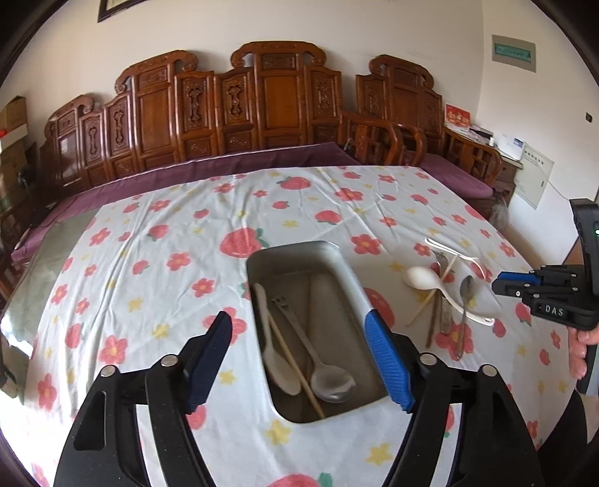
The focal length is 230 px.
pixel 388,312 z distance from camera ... 282 millimeters
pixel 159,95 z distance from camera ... 844 millimeters
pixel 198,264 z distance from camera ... 341 millimeters
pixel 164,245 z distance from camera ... 373 millimeters
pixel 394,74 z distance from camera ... 1020 millimeters
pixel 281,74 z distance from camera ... 951 millimeters
